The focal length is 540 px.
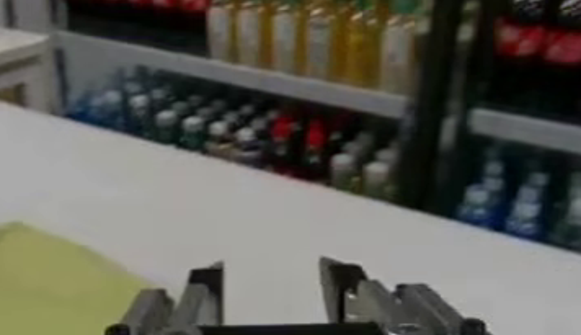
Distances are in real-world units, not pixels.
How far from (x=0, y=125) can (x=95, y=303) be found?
352mm

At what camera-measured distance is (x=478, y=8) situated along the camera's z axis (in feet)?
2.595

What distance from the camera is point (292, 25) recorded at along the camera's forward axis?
3.313 ft

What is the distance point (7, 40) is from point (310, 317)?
86.6 centimetres

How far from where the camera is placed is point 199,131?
3.903ft

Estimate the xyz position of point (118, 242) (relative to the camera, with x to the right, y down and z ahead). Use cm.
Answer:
(-13.5, 5.9, 41.9)

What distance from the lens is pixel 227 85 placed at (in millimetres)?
1386

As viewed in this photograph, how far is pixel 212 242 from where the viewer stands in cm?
42.5

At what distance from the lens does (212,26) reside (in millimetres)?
1078

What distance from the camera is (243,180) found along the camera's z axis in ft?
1.679

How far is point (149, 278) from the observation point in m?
0.383

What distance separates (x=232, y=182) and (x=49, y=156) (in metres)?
0.195

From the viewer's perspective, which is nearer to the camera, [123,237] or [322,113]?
[123,237]

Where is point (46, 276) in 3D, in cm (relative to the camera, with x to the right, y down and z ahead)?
(-17.1, 7.6, 37.0)

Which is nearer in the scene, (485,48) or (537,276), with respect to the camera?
(537,276)

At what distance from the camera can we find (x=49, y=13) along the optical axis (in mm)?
1275

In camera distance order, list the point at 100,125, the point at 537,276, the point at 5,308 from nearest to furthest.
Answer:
the point at 5,308, the point at 537,276, the point at 100,125

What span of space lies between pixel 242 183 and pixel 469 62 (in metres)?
0.493

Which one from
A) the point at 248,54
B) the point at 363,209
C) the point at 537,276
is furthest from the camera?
the point at 248,54

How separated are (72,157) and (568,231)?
0.781 meters

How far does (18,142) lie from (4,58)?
42.8 cm

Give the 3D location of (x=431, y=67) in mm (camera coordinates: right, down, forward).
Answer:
(213, -151, 831)

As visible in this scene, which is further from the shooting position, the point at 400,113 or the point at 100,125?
the point at 100,125
